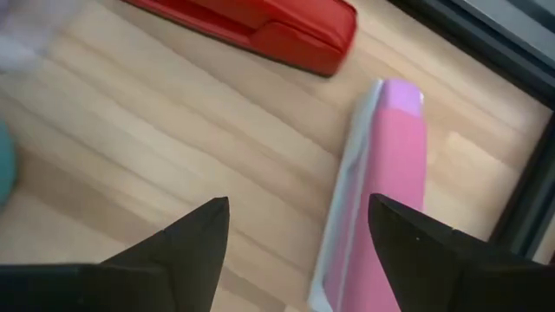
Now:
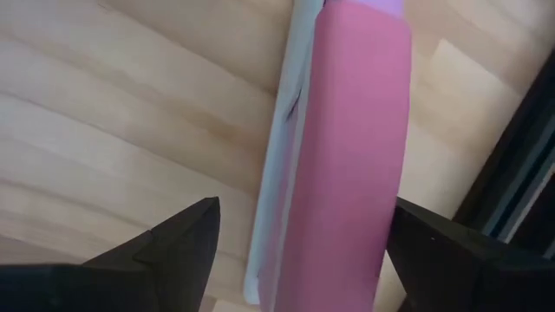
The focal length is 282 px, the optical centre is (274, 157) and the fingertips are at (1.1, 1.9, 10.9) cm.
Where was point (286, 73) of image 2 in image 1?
[349, 145]
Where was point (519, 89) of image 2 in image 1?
[516, 168]
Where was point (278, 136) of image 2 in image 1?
[344, 181]
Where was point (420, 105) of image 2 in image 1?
[441, 173]
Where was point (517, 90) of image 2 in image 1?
[514, 169]
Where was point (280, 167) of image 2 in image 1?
[343, 203]
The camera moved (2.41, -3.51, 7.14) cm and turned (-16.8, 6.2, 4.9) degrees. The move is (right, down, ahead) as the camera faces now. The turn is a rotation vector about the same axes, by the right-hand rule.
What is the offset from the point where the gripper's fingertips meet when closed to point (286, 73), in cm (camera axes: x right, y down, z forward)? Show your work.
Match in image 1: (349, 145)
Lens distortion: small
Corrected for the turn = (349, 145) rotated by (16.8, -6.2, -4.9) degrees = (315, 54)
Shift in x = 315 − 286 = 29 px
Pixels from centre = 315 − 274 = 41 px
Depth = (focal length × move right − pixels from centre × move ahead) ÷ shift = (282 × 2.41 − 41 × 7.14) ÷ 29 = (679.62 − 292.74) ÷ 29 = 386.88 ÷ 29 = 13.3 cm
Right of the camera = (x − centre x) × depth ÷ focal length = (286 − 274) × 13.3 ÷ 282 = 0.6 cm
Down from the camera = (y − centre y) × depth ÷ focal length = (73 − 157) × 13.3 ÷ 282 = -4.0 cm
From the fingertips = (right, down, depth) − fingertips = (0.6, -4.0, 13.3) − (1.1, 1.9, 10.9) = (-0.5, -5.9, 2.4) cm
Between the fingers? no
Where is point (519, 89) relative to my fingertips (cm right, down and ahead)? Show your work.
Match in image 1: (516, 168)
Lens distortion: small
Corrected for the turn = (516, 168) rotated by (16.8, -6.2, -4.9) degrees = (472, 67)
Shift in x = 472 − 519 = -47 px
Pixels from centre = 472 − 274 = 198 px
Depth = (focal length × move right − pixels from centre × move ahead) ÷ shift = (282 × 2.41 − 198 × 7.14) ÷ (-47) = (679.62 − 1413.72) ÷ (-47) = -734.1 ÷ (-47) = 15.6 cm
Right of the camera ≈ 13.8 cm
Down from the camera ≈ -3.8 cm
From the fingertips = (right, down, depth) − fingertips = (13.8, -3.8, 15.6) − (1.1, 1.9, 10.9) = (12.7, -5.7, 4.7) cm
Between the fingers? no
